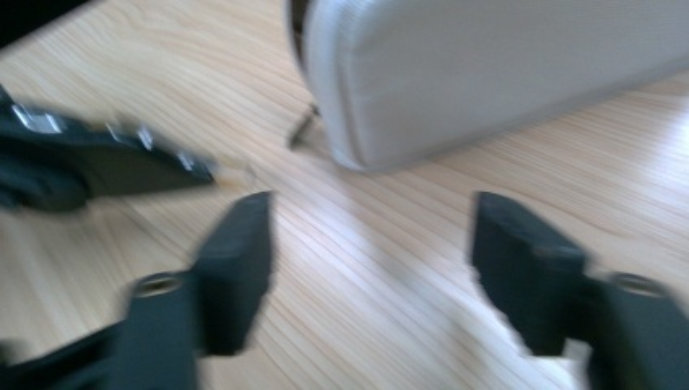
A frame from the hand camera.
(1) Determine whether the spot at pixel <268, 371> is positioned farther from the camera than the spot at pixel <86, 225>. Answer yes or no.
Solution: no
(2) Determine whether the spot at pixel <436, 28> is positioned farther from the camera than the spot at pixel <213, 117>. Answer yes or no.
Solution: no
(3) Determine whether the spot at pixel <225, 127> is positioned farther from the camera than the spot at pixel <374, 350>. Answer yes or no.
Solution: yes
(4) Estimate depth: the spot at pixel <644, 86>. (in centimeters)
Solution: 17.2 centimetres
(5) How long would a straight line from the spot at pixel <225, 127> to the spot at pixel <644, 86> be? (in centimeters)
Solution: 22.2 centimetres
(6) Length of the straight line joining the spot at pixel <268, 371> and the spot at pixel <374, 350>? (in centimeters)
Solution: 3.9 centimetres
